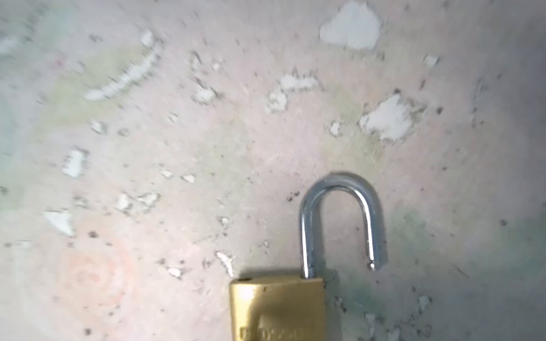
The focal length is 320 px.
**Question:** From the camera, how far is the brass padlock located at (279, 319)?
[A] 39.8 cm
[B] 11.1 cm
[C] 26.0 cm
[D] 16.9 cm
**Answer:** B

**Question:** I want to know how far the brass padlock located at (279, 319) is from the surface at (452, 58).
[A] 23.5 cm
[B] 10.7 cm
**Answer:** B

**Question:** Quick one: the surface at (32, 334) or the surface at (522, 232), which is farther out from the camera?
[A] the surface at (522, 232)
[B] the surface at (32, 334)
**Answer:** B

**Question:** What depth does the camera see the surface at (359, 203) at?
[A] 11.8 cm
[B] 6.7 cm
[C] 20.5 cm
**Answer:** A

